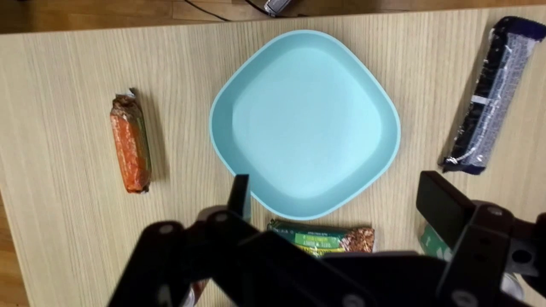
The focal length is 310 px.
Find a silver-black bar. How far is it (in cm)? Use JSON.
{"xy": [490, 98], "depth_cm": 30.9}
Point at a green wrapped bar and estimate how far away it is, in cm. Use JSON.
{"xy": [318, 238], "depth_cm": 37.3}
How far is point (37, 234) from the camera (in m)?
0.470
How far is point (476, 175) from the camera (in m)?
0.342
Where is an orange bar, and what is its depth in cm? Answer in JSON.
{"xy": [130, 145], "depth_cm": 36.6}
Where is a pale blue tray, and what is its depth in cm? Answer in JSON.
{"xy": [307, 123], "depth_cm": 36.4}
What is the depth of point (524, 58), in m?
0.298
